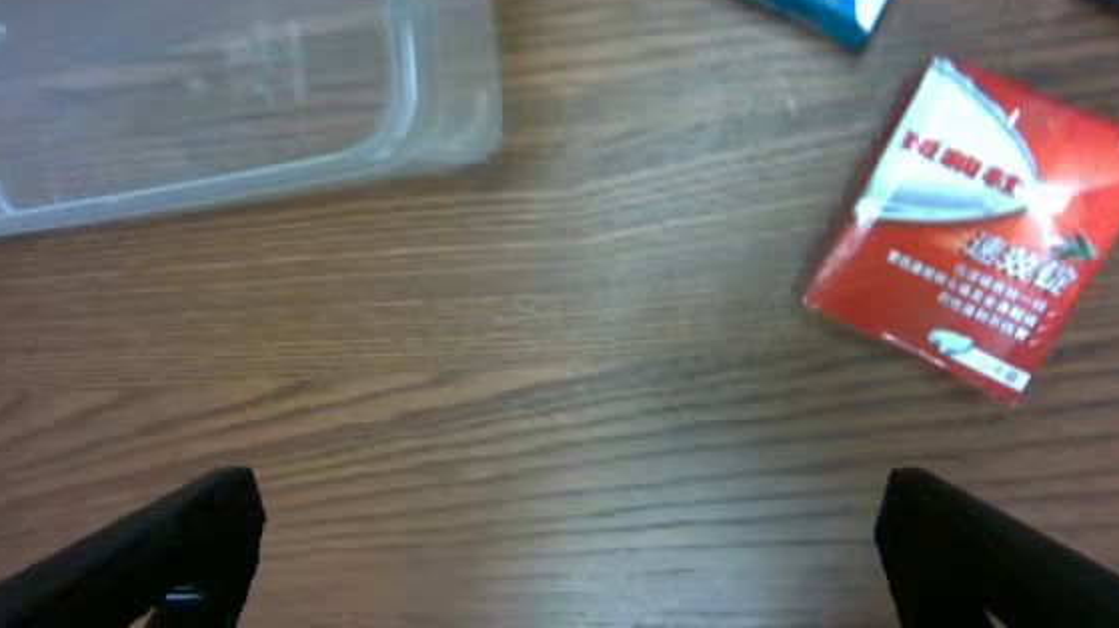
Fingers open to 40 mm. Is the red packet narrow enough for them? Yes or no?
no
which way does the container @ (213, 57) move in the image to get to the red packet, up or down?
down
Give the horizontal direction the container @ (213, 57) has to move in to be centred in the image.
right
